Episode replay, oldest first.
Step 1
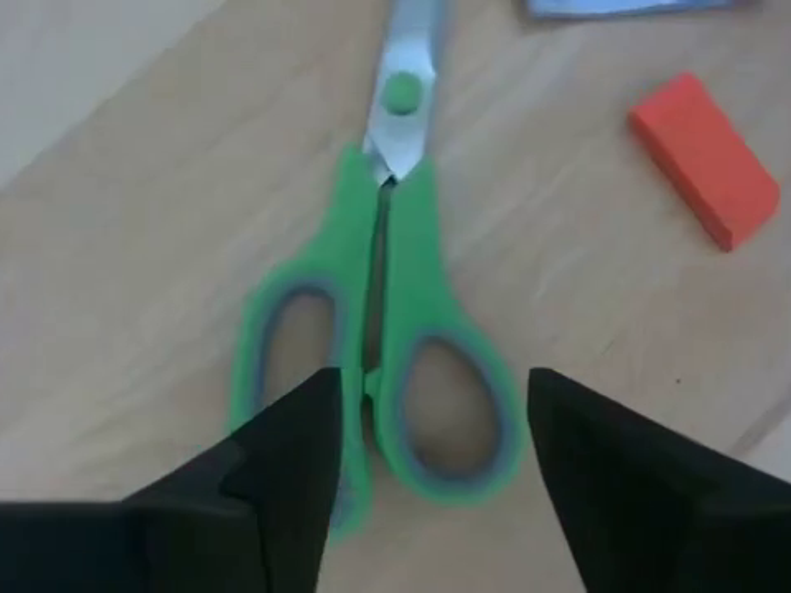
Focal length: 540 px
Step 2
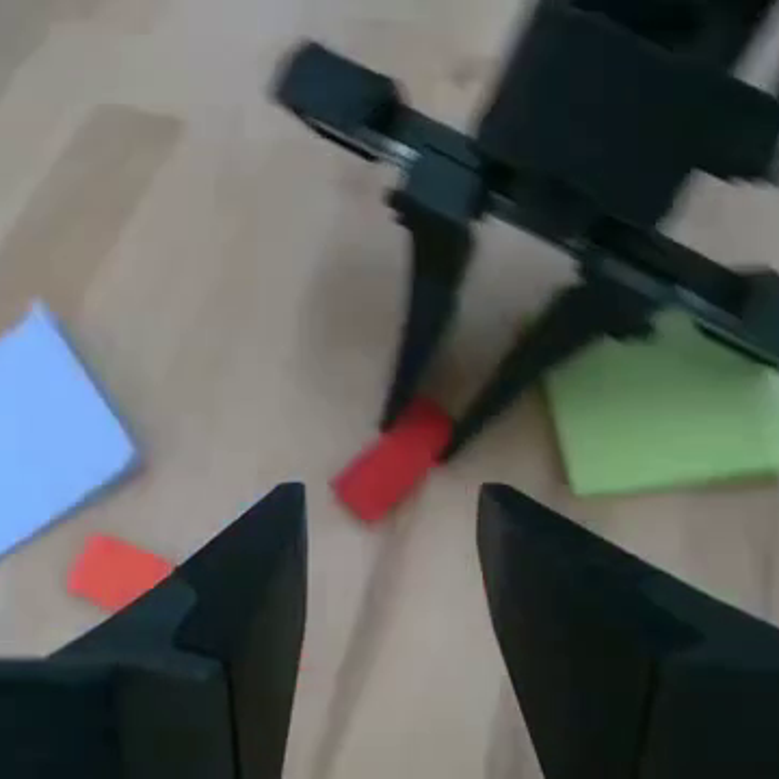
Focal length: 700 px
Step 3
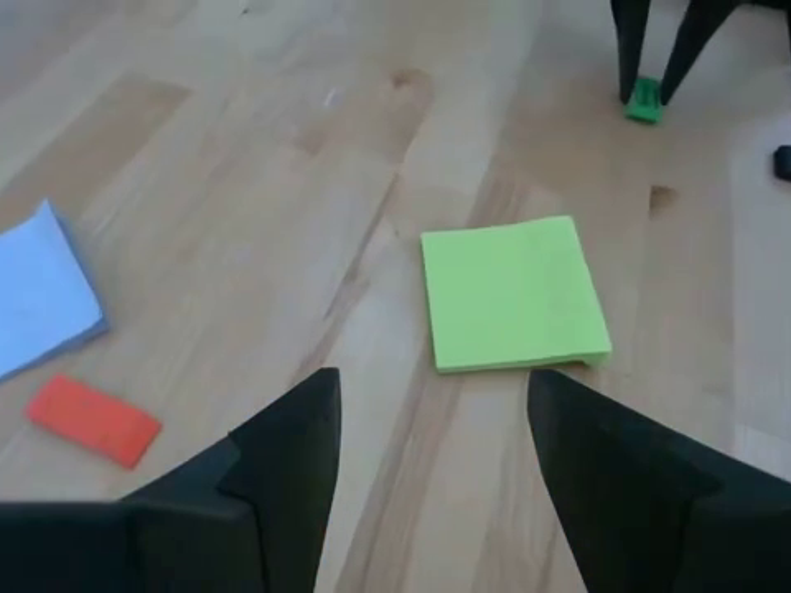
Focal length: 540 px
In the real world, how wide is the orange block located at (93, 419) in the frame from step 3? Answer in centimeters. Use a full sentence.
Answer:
The breadth of the orange block located at (93, 419) in the frame from step 3 is about 2.2 cm.
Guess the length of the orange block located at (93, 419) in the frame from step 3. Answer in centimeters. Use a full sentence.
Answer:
Along its longest axis, the orange block located at (93, 419) in the frame from step 3 measures 5.1 cm.
